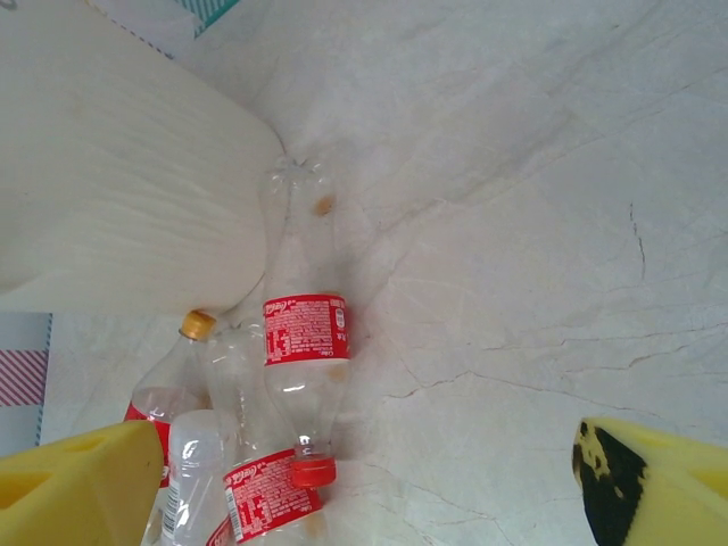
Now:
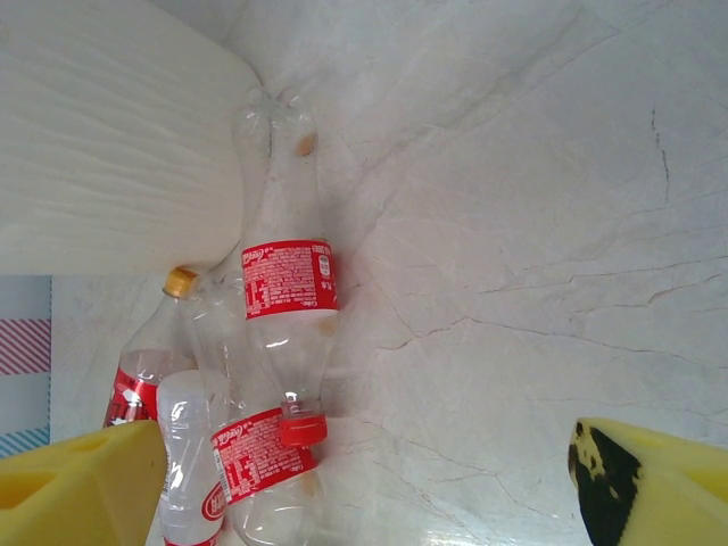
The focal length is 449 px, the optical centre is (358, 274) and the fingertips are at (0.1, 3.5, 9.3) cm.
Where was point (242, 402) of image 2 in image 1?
[256, 443]
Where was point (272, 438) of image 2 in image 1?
[284, 478]
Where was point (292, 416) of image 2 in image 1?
[305, 458]
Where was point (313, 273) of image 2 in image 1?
[330, 325]
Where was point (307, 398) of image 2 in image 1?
[318, 441]
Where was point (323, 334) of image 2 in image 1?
[334, 381]
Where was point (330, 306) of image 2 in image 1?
[344, 356]
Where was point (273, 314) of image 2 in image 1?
[293, 362]
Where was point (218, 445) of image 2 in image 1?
[232, 484]
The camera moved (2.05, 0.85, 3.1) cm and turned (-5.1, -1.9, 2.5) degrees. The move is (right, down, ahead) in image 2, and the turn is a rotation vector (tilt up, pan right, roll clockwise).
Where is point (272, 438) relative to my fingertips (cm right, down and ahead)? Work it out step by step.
Match in image 1: (284, 478)
Lens distortion: small
Corrected for the turn = (284, 478) rotated by (5.1, 1.9, -2.5) degrees = (309, 433)
Parallax in x = 309 - 272 = 37 px
Pixels from centre = 309 - 358 = -49 px
Depth = (focal length * move right - pixels from centre * move ahead) / parallax = (449 * 2.05 - (-49) * 3.1) / 37 = (920.45 - (-151.9)) / 37 = 1072.35 / 37 = 29.0 cm
Right of the camera = (x - centre x) * depth / focal length = (272 - 358) * 29.0 / 449 = -5.6 cm
Down from the camera = (y - centre y) * depth / focal length = (438 - 274) * 29.0 / 449 = 10.6 cm
Offset = (right, down, depth) - fingertips = (-5.6, 10.6, 29.0) - (0.1, 3.5, 9.3) = (-5.7, 7.1, 19.7) cm
Between the fingers? no
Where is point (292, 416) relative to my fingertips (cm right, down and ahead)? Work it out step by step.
Match in image 1: (305, 458)
Lens distortion: small
Corrected for the turn = (305, 458) rotated by (5.1, 1.9, -2.5) degrees = (328, 414)
Parallax in x = 328 - 292 = 36 px
Pixels from centre = 328 - 358 = -30 px
Depth = (focal length * move right - pixels from centre * move ahead) / parallax = (449 * 2.05 - (-30) * 3.1) / 36 = (920.45 - (-93)) / 36 = 1013.45 / 36 = 28.2 cm
Right of the camera = (x - centre x) * depth / focal length = (292 - 358) * 28.2 / 449 = -4.1 cm
Down from the camera = (y - centre y) * depth / focal length = (416 - 274) * 28.2 / 449 = 8.9 cm
Offset = (right, down, depth) - fingertips = (-4.1, 8.9, 28.2) - (0.1, 3.5, 9.3) = (-4.2, 5.4, 18.9) cm
Between the fingers? no
